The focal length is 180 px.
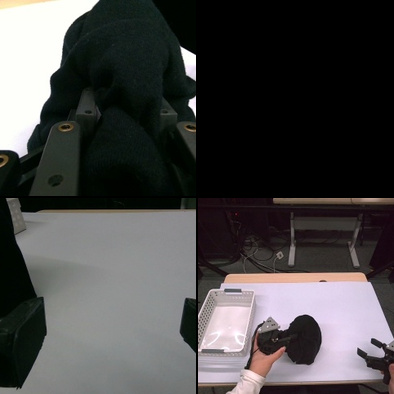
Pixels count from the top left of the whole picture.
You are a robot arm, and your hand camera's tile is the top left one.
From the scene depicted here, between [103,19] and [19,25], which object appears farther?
[19,25]

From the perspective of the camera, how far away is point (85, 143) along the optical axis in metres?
0.09

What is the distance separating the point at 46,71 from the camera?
291 millimetres

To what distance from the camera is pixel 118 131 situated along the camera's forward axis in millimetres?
66

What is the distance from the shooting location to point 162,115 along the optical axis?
0.08 metres

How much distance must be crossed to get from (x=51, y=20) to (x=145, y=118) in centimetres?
39.9

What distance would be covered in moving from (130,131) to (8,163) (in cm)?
4.3

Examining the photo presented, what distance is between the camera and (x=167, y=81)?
0.10m

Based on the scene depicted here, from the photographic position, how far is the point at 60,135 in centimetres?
6.9

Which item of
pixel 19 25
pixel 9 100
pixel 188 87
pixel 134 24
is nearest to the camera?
pixel 134 24

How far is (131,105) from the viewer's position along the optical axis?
0.236 feet

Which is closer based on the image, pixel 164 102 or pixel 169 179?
pixel 169 179

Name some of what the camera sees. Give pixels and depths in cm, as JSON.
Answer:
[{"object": "fabric", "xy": [126, 101], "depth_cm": 7.3}]

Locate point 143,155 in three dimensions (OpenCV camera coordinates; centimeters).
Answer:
(1.5, 2.0, 5.9)

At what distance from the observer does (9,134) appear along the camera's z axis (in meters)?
0.21

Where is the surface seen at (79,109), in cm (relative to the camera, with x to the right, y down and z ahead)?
(-0.9, 0.6, 8.6)

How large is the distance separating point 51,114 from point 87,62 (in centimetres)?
5.2
